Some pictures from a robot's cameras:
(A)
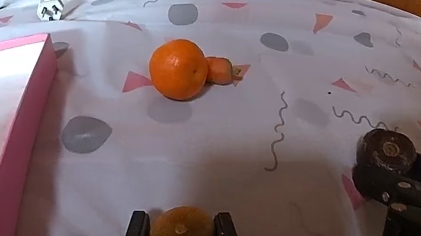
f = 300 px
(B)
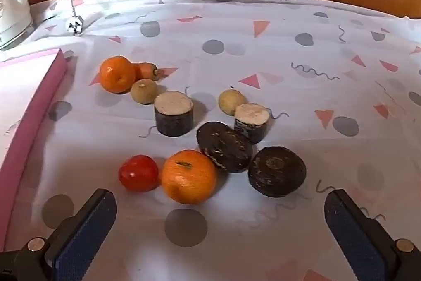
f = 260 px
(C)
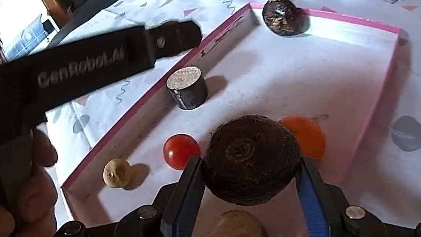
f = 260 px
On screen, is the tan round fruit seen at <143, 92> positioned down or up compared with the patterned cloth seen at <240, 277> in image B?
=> Up.
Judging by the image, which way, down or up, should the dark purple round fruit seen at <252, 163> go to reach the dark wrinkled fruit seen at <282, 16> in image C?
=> Up.
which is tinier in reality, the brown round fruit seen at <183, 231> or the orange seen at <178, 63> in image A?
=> The brown round fruit.
